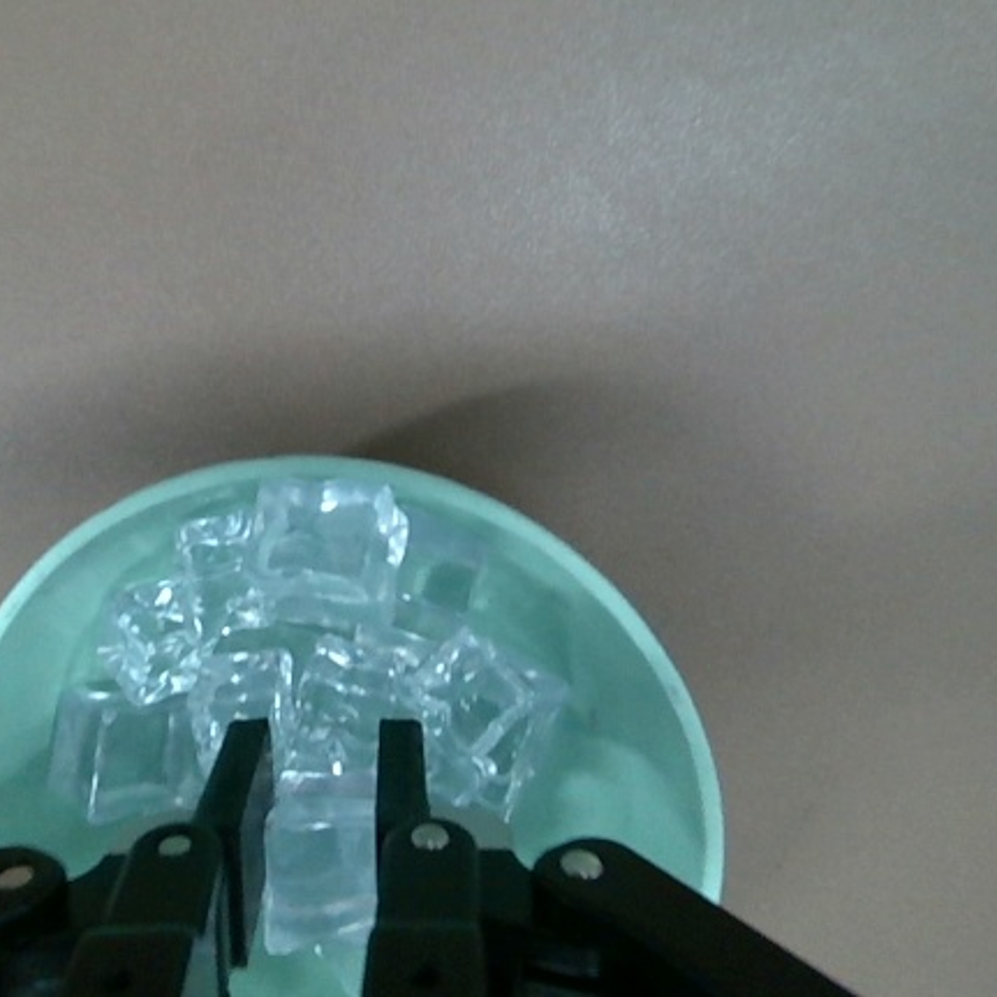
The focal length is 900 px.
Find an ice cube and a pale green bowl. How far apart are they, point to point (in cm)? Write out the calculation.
Ice cube: at (327, 535), depth ≈ 16.5 cm
Pale green bowl: at (625, 776), depth ≈ 16.8 cm
Gap across the image ≈ 7.2 cm
Depth gap = 16.8 − 16.5 = 0.3 cm
Straight-line distance = √(gap across the image² + depth gap²) = √(7.2² + 0.3²) = 7.2 cm
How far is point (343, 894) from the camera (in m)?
0.180
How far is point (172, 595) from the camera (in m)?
0.174
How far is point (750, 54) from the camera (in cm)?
17.5
